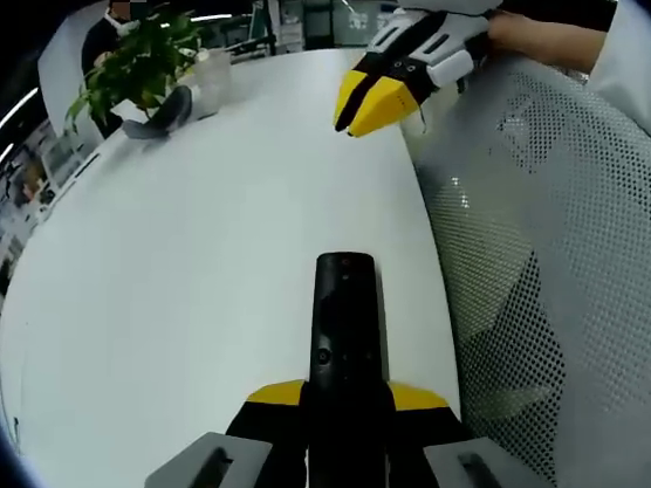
which is deeper the surface at (288, 299) or the surface at (331, 93)
Answer: the surface at (331, 93)
the depth at the surface at (182, 288)?
Answer: 17 centimetres
distance from the surface at (206, 344) to the surface at (265, 203)?
Answer: 13 centimetres
What is the distance between the surface at (331, 93) and the surface at (182, 288), measured point to point?
Answer: 44 centimetres
In this image, which is closer: the surface at (210, 311) or the surface at (478, 158)?
Answer: the surface at (210, 311)
